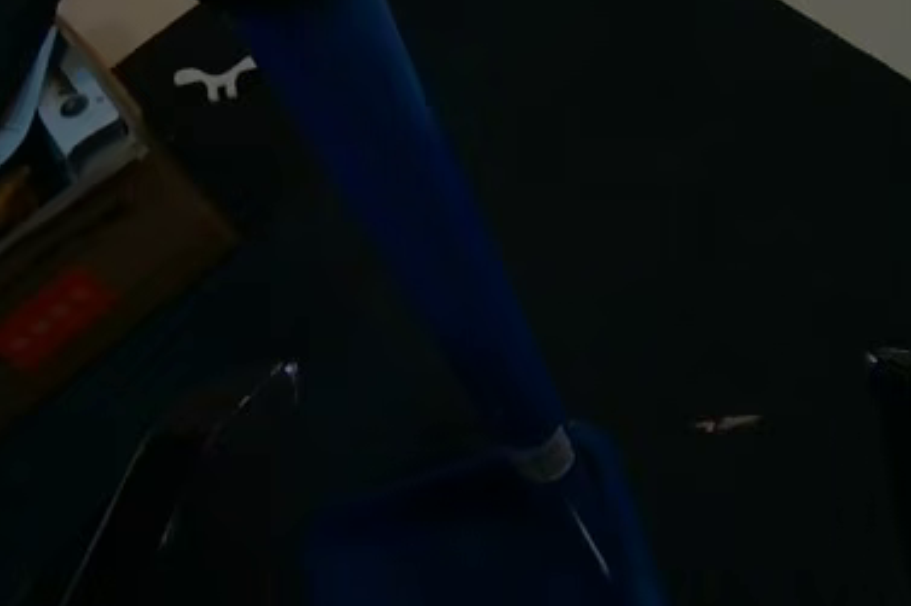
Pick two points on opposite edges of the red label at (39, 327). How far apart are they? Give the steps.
Physical span ≈ 8.9 cm
Endpoints: (2, 358), (98, 281)
Apparent span = √((98 − 2)² + (358 − 281)²) = 123 px
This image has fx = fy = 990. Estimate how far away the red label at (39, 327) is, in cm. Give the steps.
Distance from the camera = focal length × physical span / apparent span = 990 × 8.9 / 123 = 71.6 cm
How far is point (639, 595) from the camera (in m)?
0.550
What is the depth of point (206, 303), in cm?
82.2
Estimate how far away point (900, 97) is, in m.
0.808
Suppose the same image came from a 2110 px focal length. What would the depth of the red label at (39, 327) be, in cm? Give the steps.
Distance from the camera = focal length × physical span / apparent span = 2110 × 8.9 / 123 = 152.7 cm
